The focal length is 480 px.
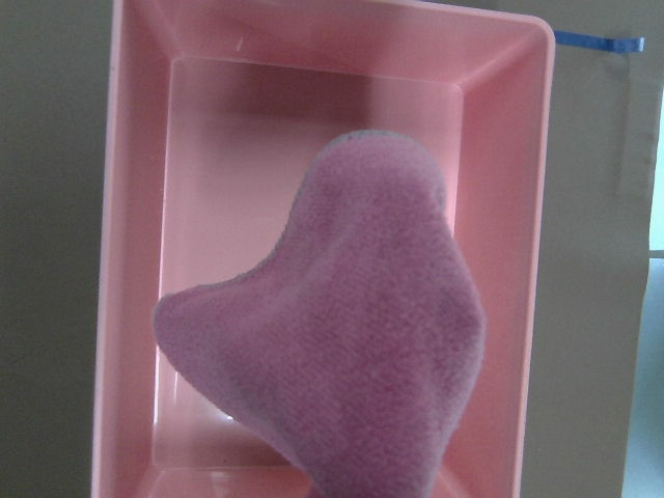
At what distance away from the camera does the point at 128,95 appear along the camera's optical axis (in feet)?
0.865

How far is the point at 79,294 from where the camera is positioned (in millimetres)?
342

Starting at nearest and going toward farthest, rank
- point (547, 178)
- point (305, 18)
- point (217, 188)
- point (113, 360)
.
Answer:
point (113, 360) → point (305, 18) → point (217, 188) → point (547, 178)

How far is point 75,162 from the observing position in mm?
337

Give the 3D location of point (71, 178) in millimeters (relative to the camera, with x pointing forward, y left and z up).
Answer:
(338, 185, 48)

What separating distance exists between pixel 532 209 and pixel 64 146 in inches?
12.43

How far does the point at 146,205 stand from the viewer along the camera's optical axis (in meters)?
0.309

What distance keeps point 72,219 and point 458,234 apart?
0.287 m

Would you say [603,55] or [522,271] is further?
[603,55]

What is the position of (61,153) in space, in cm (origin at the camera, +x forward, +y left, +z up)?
(33.6, 19.0, 6.6)

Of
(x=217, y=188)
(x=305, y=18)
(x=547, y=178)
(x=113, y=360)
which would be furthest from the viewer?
(x=547, y=178)

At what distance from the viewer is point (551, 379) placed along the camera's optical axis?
403 millimetres

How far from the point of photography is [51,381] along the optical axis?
0.341 meters

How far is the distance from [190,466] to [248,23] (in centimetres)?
31.3

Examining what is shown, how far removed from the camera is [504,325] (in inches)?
12.39

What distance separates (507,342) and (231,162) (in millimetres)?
228

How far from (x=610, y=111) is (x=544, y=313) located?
0.178 m

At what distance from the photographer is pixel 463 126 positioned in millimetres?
379

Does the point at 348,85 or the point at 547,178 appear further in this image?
the point at 547,178

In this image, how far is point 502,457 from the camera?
31.0 centimetres

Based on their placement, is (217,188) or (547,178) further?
(547,178)

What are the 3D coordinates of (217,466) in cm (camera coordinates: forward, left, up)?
(36.1, 8.7, -16.5)

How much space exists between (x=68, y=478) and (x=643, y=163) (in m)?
0.517
